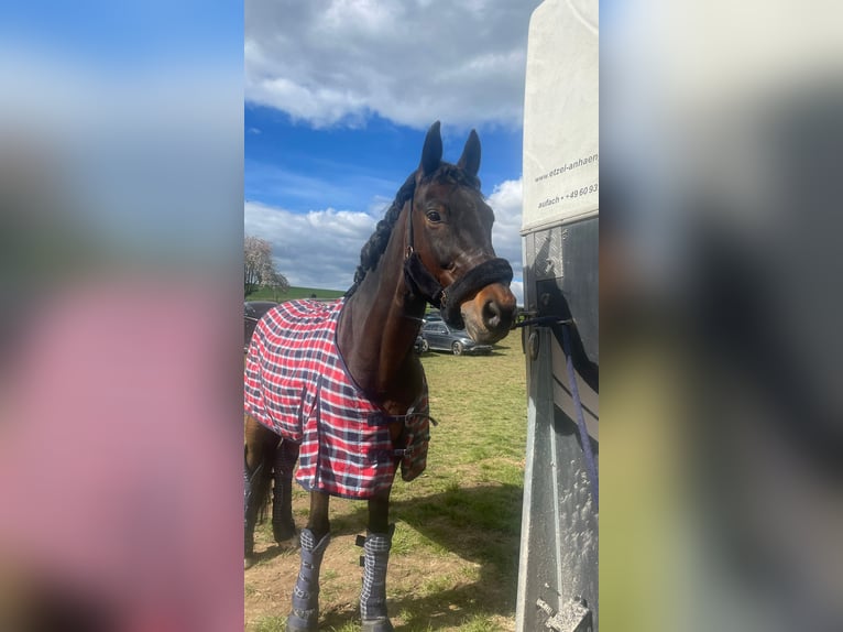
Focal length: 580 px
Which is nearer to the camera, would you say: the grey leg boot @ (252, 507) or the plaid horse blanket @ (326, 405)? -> The plaid horse blanket.
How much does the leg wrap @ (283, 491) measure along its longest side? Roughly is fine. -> About 0.5 m.
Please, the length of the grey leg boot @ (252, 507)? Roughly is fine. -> About 0.5 m.
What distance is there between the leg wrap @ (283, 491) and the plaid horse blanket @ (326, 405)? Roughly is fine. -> About 1.3 m.
